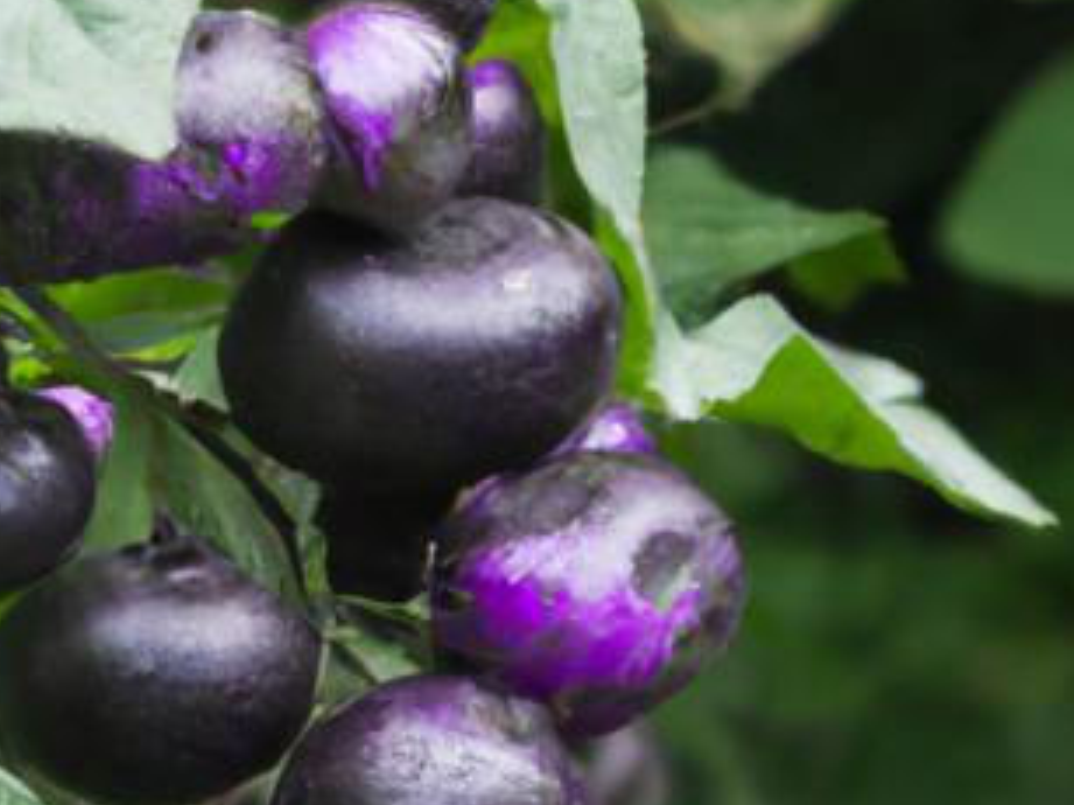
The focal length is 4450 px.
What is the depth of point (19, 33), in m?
0.605
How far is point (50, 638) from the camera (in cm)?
66.9
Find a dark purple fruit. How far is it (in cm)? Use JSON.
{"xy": [134, 194], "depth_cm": 63.5}
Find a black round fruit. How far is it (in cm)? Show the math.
Pixel: (421, 348)
Opposite edges: (222, 376), (617, 316)
Apparent size = sqrt((617 - 222)**2 + (376 - 316)**2) = 400 px
Physical size ~ 5.8 cm
Distance = focal length * physical size / apparent size = 4450 * 5.8 / 400 = 64.5 cm
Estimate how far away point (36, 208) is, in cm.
63.4
